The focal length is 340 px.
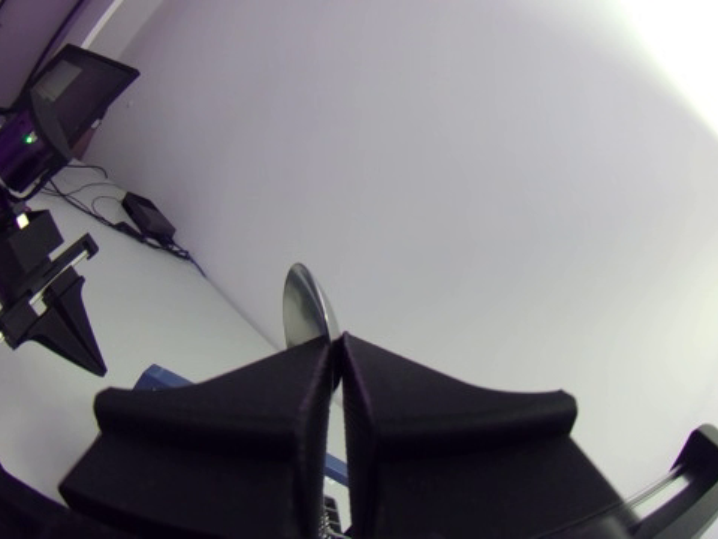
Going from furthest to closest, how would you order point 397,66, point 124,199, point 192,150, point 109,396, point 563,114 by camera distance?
point 192,150
point 124,199
point 397,66
point 563,114
point 109,396

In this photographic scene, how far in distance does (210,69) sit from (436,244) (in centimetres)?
117.4

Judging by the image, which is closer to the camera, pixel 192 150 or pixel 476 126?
pixel 476 126

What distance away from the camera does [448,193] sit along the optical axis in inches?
30.45

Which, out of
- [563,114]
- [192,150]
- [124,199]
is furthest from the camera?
[192,150]

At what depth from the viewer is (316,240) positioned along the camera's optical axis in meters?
0.88

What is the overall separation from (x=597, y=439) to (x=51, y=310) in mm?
967

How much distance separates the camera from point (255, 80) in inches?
40.68

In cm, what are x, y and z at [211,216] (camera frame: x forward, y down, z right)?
(101.6, -16.9, -47.4)

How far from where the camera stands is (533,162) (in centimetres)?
70.6

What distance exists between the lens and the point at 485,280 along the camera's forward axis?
0.73 m

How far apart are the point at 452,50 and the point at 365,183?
1.565ft

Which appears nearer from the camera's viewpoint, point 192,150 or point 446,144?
point 446,144

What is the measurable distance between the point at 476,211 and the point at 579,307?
331 mm

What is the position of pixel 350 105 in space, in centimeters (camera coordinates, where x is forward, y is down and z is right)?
(88.6, -46.3, -1.9)

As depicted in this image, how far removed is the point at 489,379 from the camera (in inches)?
27.54

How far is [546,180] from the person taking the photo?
2.274ft

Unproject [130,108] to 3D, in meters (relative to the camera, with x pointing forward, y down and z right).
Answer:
(1.372, -0.854, -1.218)

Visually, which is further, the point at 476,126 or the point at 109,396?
the point at 476,126

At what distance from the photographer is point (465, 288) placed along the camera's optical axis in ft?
2.43

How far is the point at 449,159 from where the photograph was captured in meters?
0.78

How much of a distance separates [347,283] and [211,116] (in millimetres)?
831

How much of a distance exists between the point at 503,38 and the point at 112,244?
122.0 centimetres
